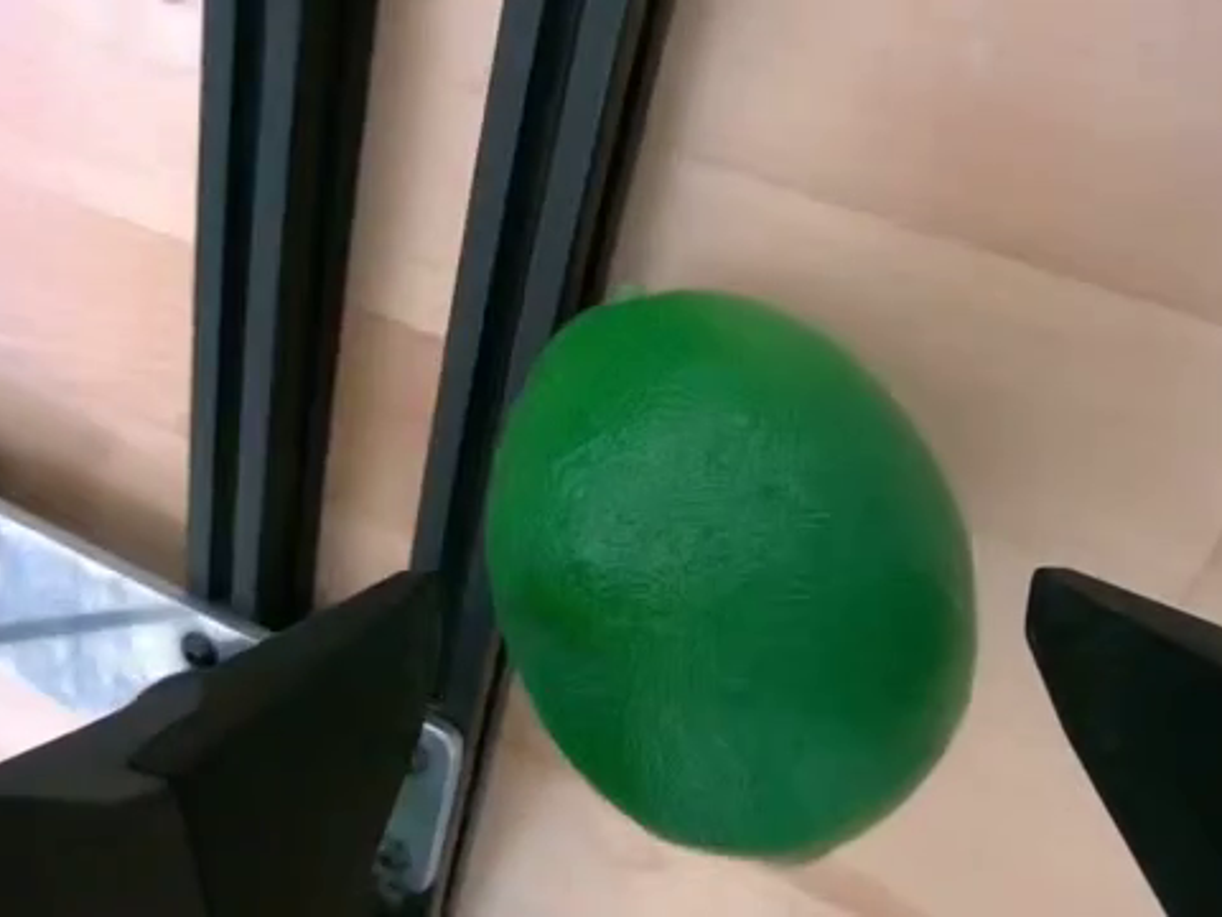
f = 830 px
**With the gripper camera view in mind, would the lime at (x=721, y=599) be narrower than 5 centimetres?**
No.

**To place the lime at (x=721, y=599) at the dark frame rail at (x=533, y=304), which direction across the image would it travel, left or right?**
Left.

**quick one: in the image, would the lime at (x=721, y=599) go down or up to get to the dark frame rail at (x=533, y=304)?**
Up.

